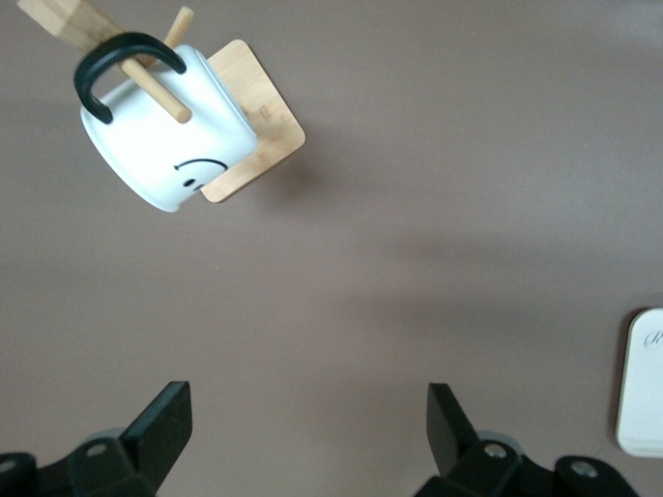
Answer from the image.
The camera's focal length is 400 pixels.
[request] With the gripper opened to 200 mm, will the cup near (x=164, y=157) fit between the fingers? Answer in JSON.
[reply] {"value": true}
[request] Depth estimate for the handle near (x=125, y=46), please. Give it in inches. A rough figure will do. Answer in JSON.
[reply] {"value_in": 9}
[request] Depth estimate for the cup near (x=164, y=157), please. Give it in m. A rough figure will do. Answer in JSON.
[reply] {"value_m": 0.26}
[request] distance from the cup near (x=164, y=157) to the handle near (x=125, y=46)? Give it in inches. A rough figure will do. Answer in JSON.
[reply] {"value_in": 3}
